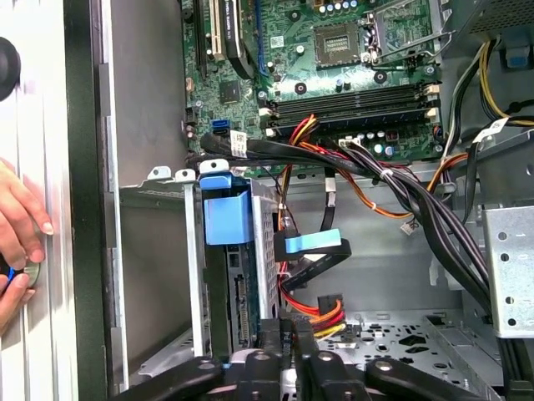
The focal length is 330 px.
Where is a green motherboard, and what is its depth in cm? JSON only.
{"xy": [314, 62], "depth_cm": 32.1}
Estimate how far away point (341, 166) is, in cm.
25.6
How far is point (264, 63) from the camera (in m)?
0.33
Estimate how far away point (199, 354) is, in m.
0.19
